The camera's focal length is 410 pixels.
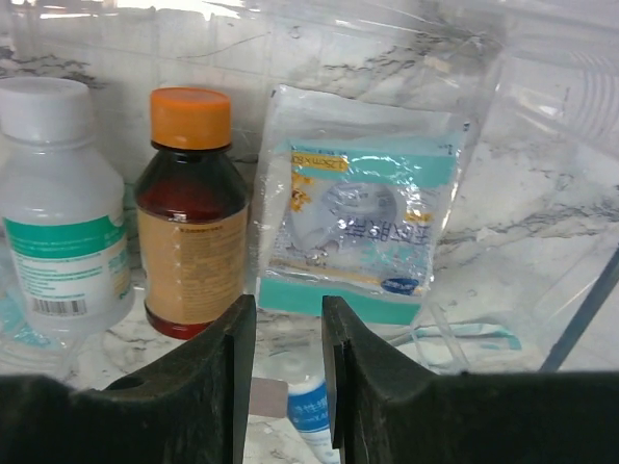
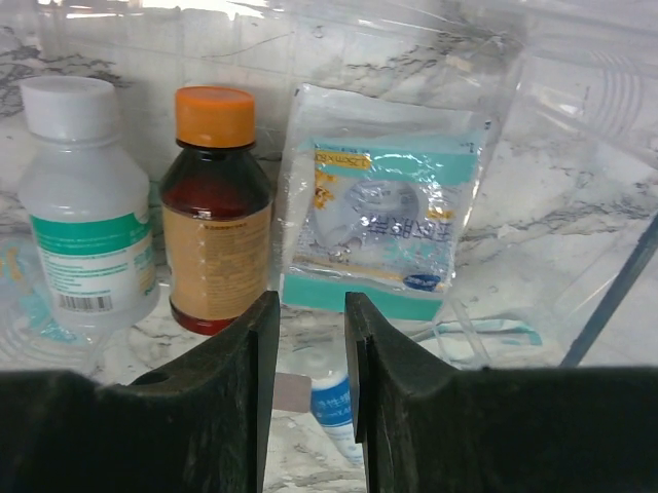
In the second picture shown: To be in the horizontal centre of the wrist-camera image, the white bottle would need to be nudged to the right.
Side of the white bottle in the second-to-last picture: left.
